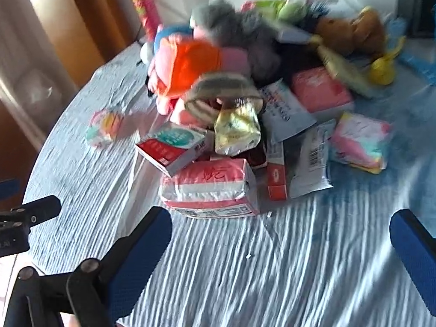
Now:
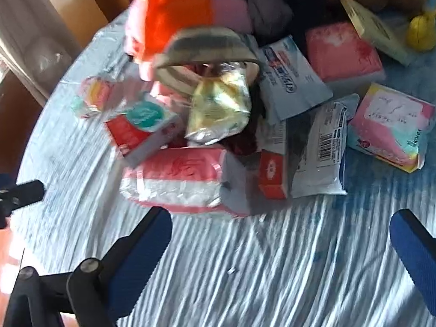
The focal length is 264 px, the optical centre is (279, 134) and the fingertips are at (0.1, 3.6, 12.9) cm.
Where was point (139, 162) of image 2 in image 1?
[176, 172]
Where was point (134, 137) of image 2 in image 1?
[170, 153]
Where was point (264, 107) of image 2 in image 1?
[267, 132]
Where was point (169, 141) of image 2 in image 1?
[197, 156]
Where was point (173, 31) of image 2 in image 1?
[198, 74]
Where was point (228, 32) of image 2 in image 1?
[240, 76]
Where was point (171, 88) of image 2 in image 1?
[195, 117]
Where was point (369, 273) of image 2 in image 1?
[354, 247]
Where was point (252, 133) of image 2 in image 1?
[261, 149]
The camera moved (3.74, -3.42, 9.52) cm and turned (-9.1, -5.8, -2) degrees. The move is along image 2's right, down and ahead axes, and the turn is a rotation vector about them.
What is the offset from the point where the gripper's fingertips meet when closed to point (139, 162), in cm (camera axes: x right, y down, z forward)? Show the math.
Same point in image 1: (176, 172)
Lens distortion: too large to triangulate
Depth by eye ≈ 22.2 cm
Right of the camera ≈ -13.1 cm
Down from the camera ≈ 2.7 cm
Offset = (right, down, depth) - fingertips = (-13.1, 2.7, 22.2) - (0.1, 3.6, 12.9) = (-13.2, -0.9, 9.3) cm
If I closed now, would that point be between the fingertips? no
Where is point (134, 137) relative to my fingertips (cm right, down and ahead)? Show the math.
Same point in image 1: (170, 153)
Lens distortion: too large to triangulate
Depth by eye ≈ 22.4 cm
Right of the camera ≈ -13.9 cm
Down from the camera ≈ 0.3 cm
Offset = (right, down, depth) - fingertips = (-13.9, 0.3, 22.4) - (0.1, 3.6, 12.9) = (-14.0, -3.3, 9.5) cm
If I closed now, would that point be between the fingertips? no
